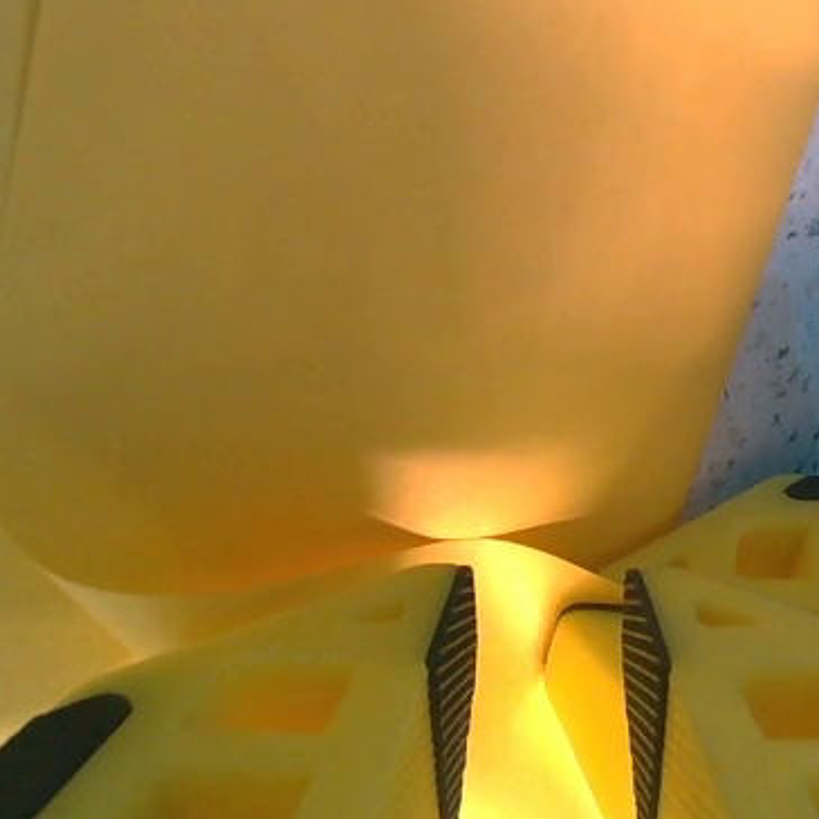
offset from gripper axis to the thin orange-yellow paper sheet located at (387, 79): left: 1 inch, up: 2 inches
the thin orange-yellow paper sheet located at (387, 79) depth from viewpoint: 3 inches
